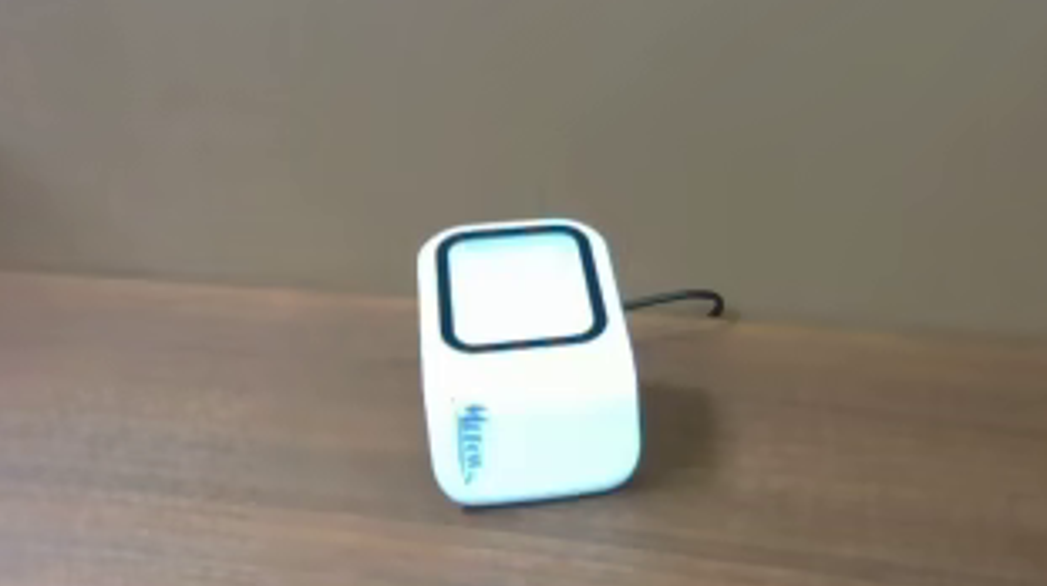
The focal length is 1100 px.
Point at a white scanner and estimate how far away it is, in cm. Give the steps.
Location: (533, 409)
Edge pixels: (422, 369), (630, 352)
Span in the image = √((630 - 422)² + (369 - 352)²) = 209 px
True span ≈ 8.7 cm
Distance from the camera = focal length × true span / span in the image = 1100 × 8.7 / 209 = 45.8 cm
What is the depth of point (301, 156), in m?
0.662
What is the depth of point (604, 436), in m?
0.467
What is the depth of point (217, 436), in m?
0.529
